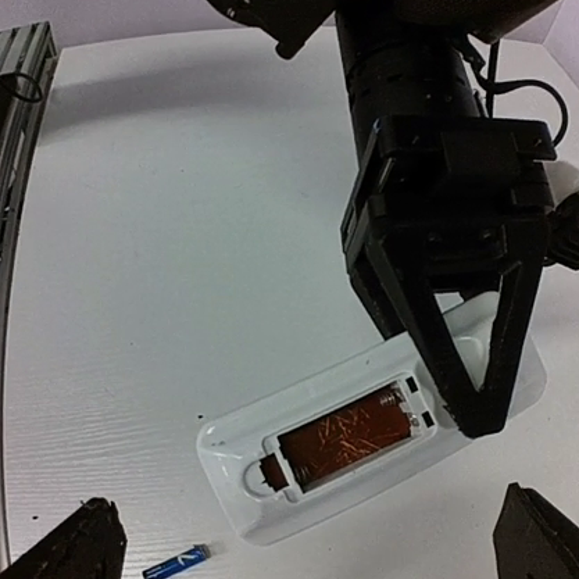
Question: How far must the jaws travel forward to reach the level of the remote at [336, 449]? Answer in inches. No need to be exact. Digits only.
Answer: 2

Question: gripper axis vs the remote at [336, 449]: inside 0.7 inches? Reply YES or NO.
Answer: NO

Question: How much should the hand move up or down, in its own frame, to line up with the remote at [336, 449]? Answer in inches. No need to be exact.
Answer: down by 1

